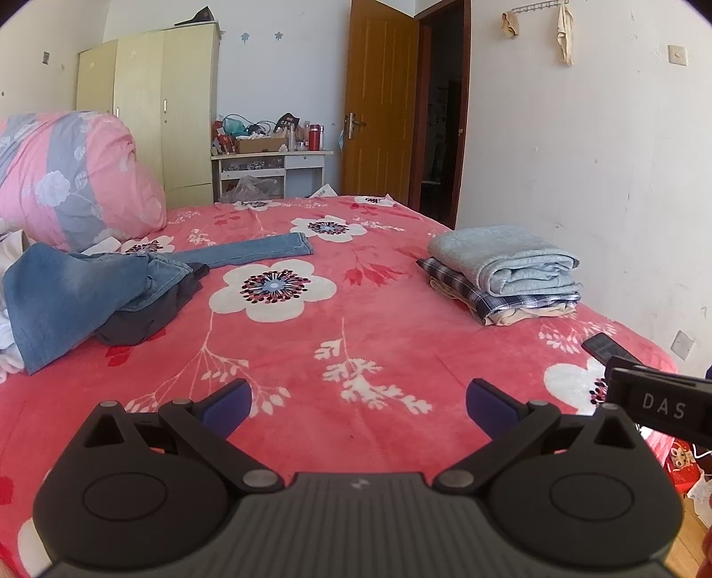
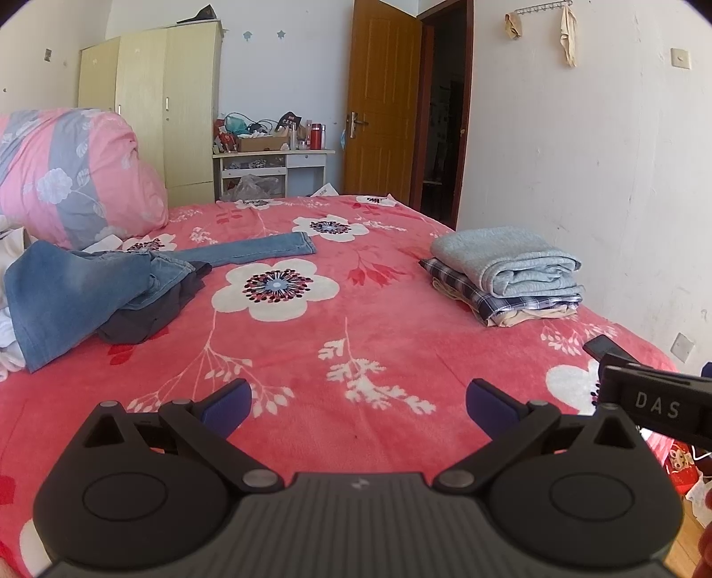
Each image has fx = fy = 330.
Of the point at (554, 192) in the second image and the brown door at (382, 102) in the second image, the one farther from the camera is the brown door at (382, 102) in the second image.
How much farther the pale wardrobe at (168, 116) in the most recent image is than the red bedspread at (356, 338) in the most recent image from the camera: 141.9 cm.
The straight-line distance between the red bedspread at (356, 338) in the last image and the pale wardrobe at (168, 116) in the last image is 248.3 cm.
